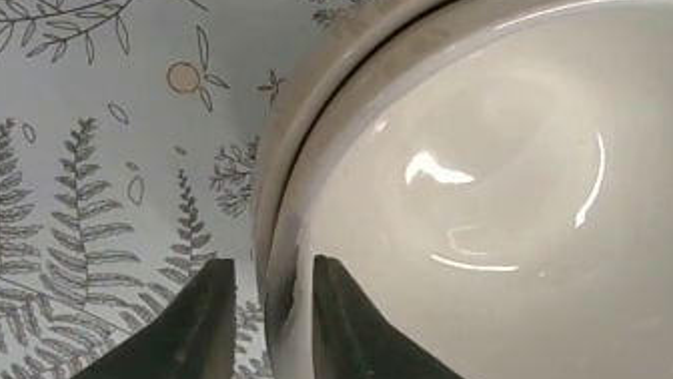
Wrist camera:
Moving right, would the white bowl near column 619, row 193 be retreating from the gripper? Write 1 for yes and 0 for no. Answer: 1
Determine whether a 90 mm forward translation of the gripper leaves the fingertips short of the point level with the white bowl near column 619, row 193. Write 1 for yes and 0 for no. Answer: 0
